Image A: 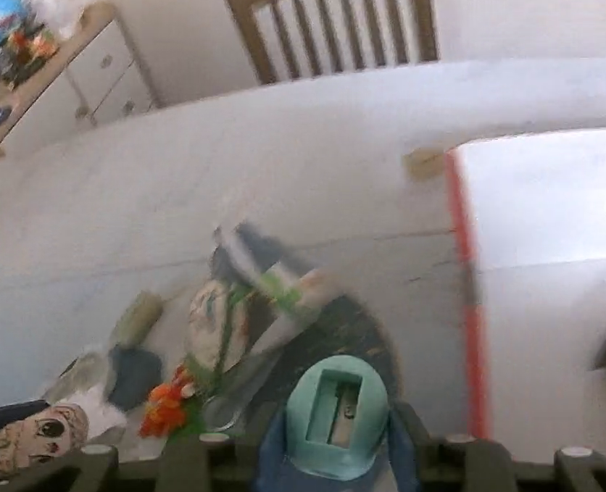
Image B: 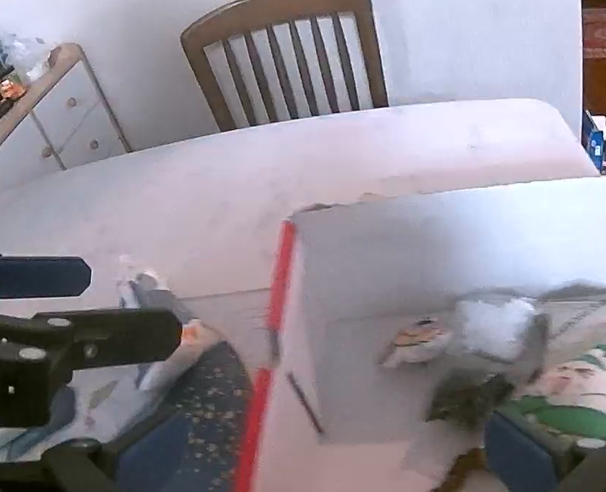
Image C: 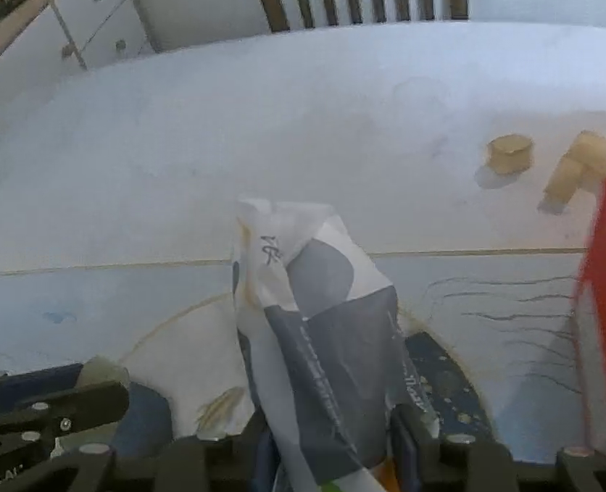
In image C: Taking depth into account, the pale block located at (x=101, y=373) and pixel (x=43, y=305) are 0.181 m apart.
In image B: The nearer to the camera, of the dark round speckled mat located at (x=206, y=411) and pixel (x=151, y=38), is the dark round speckled mat located at (x=206, y=411).
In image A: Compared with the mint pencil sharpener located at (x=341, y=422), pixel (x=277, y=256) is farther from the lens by 0.219 m.
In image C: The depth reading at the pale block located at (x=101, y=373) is 0.226 m.
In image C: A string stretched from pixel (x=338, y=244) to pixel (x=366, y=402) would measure 0.038 m.
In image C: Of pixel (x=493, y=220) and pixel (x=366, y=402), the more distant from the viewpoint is pixel (x=493, y=220).
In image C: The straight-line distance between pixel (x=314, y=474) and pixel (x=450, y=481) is 0.035 m.
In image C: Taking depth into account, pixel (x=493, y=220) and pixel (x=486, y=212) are 0.008 m apart.
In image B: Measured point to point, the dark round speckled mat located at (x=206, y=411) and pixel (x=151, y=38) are 1.153 m apart.
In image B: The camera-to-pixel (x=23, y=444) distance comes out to 0.407 m.
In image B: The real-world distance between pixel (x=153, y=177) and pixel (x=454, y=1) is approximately 0.873 m.
